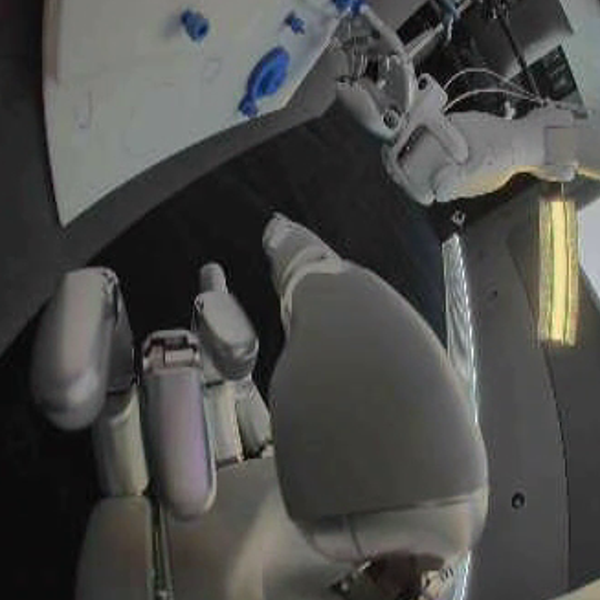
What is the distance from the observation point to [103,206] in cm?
19.1

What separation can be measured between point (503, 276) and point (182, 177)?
2623 mm

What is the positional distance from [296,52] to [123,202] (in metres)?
0.260

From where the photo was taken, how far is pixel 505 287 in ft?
5.988

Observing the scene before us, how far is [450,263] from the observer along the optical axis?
8.100 feet

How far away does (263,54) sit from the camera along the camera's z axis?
21.6 cm

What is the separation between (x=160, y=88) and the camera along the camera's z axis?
0.142 m

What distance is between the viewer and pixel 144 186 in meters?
0.237

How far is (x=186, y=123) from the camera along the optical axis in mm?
207

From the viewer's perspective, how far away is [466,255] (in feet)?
7.858

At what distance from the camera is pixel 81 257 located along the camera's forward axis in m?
0.202

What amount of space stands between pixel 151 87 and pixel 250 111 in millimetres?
162

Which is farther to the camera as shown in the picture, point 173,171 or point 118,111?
point 173,171

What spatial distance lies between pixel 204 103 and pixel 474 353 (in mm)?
2221

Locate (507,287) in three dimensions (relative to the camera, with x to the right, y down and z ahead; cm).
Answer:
(187.7, -11.0, 180.7)

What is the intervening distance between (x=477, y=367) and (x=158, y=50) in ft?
7.262

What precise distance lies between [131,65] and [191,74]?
0.214ft

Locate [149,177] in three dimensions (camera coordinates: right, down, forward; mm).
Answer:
(-168, -113, 236)

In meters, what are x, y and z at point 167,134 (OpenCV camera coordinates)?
(-0.123, -0.127, 0.195)
